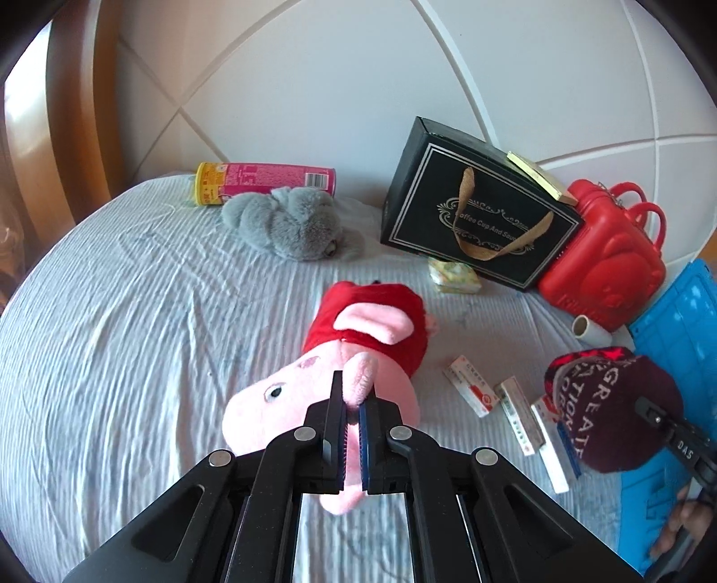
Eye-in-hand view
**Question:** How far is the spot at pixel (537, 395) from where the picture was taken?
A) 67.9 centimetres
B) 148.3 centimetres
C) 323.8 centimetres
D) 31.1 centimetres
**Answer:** D

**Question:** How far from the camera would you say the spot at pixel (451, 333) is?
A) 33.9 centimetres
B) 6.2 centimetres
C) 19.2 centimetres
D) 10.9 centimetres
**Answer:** A

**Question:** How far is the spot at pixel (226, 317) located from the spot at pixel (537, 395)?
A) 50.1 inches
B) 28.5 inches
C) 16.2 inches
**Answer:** C

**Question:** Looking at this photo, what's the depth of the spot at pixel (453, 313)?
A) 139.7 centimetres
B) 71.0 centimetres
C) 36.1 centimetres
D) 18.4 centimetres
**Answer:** C

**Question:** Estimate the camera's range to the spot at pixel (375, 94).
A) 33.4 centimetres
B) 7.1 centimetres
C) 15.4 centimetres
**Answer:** A

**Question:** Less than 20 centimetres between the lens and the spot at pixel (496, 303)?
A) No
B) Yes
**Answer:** A

